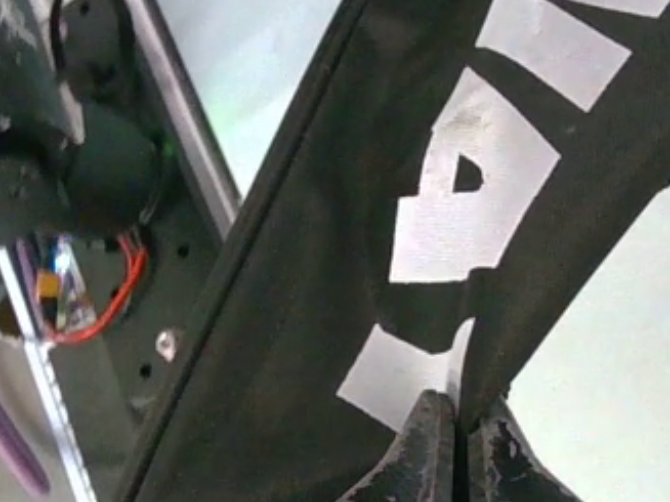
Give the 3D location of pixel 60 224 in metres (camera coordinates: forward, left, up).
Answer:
(0.377, 0.109, 0.010)

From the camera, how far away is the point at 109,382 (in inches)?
16.83

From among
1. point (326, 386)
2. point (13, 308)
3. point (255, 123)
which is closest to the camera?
point (326, 386)

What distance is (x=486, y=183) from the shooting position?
0.14 meters

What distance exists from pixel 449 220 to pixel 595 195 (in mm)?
24

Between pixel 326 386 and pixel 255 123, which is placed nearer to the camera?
pixel 326 386

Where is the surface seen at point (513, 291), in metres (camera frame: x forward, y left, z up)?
(0.138, -0.029, -0.007)

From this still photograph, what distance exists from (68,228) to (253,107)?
0.328 ft

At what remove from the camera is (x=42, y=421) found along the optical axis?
0.44 metres

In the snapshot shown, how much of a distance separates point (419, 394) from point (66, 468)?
0.33 metres

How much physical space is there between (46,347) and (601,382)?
0.27m

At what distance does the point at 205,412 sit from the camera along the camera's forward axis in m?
0.15

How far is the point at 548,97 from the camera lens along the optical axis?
0.467 feet

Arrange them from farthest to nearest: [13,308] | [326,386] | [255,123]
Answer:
1. [13,308]
2. [255,123]
3. [326,386]

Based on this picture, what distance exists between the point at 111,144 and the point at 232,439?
0.26 meters

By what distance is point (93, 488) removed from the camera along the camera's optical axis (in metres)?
0.42

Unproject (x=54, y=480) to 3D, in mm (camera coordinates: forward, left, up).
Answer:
(436, 131, -110)

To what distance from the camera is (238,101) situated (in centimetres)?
42.8

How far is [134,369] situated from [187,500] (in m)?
0.27

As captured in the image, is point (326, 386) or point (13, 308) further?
point (13, 308)

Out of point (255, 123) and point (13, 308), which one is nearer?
point (255, 123)

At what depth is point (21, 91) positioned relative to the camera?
0.32 metres

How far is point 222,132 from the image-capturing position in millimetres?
429
